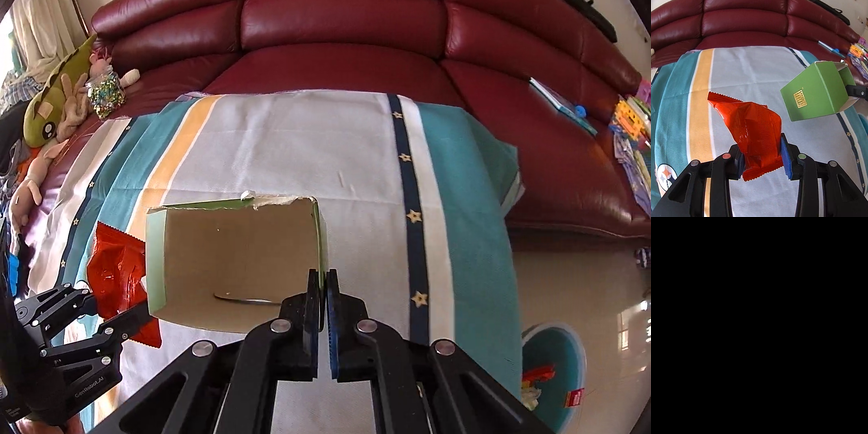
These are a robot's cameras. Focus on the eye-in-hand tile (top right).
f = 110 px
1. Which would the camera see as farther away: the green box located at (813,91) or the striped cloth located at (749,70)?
the striped cloth
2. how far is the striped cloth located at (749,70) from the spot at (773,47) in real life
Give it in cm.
20.8 cm
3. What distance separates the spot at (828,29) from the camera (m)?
0.779 m
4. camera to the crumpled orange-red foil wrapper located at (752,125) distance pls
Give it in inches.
3.8 in
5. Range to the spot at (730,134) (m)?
0.185 m
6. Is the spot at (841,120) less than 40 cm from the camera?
yep
